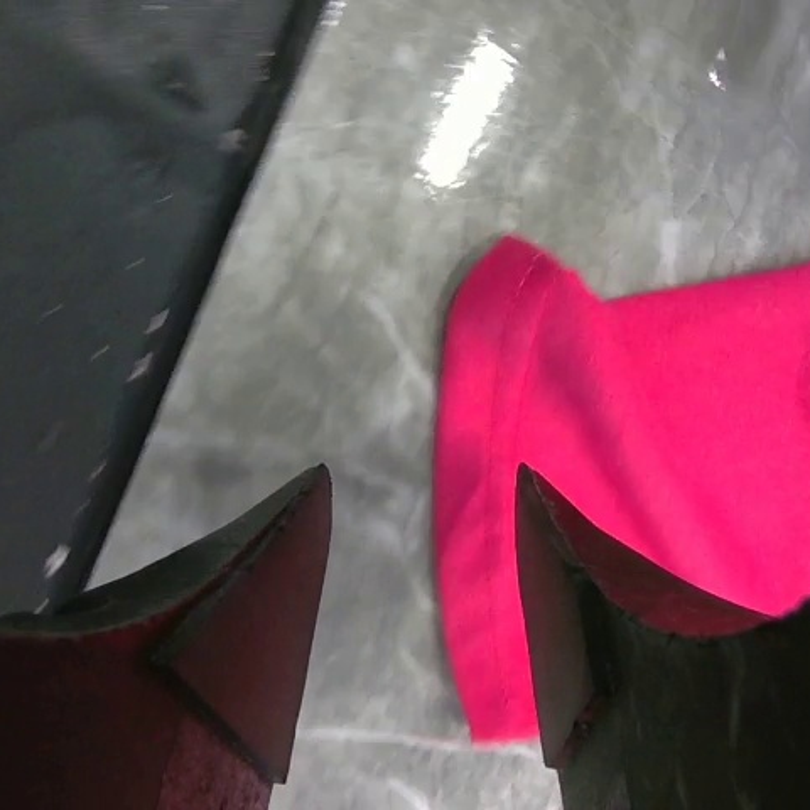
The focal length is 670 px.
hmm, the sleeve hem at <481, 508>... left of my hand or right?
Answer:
right
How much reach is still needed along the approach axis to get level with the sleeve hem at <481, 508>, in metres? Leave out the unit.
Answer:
0.006
